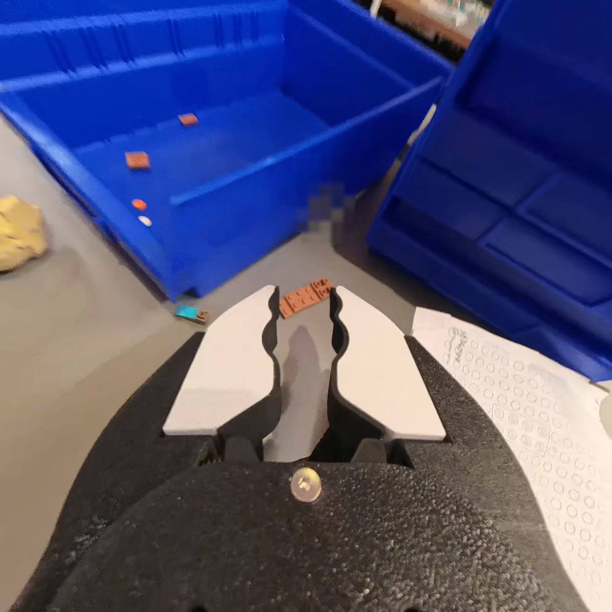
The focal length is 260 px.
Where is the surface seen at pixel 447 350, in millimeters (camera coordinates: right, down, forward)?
(92, 29, 167)

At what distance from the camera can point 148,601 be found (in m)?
0.037

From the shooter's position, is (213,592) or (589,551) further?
(589,551)

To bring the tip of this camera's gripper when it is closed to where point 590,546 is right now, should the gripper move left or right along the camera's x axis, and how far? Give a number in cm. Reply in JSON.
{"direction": "right", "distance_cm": 16.1}

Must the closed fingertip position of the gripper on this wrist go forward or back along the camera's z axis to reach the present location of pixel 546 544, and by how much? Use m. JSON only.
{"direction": "back", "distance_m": 0.098}

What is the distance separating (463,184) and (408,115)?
111mm

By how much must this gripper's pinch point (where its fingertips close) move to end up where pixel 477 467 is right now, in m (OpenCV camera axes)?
(0.039, 0.044, -0.087)

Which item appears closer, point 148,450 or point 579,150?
point 148,450

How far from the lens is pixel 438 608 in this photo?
0.037 meters

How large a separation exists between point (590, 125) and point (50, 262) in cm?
31.2

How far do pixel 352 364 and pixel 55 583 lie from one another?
73mm

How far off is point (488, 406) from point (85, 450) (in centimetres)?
23.6

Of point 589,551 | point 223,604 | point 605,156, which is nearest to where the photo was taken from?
point 223,604

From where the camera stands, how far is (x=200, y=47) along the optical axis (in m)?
0.247

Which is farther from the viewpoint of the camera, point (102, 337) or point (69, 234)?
point (69, 234)

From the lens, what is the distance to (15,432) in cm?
13.8

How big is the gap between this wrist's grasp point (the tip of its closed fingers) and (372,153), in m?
0.150

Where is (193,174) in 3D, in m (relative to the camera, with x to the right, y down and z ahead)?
(-0.106, -0.125, 0.243)

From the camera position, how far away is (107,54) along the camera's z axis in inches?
8.02

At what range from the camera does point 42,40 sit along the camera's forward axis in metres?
0.177

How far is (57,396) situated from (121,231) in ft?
0.335

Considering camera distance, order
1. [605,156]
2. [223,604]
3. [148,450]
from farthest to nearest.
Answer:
[605,156] → [148,450] → [223,604]

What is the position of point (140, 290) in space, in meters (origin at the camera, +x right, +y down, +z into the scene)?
(-0.120, -0.011, 0.186)

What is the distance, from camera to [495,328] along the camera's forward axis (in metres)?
0.206

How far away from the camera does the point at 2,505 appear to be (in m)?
0.125

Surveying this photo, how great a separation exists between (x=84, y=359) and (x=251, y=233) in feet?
0.427

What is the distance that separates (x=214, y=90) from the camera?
0.913ft
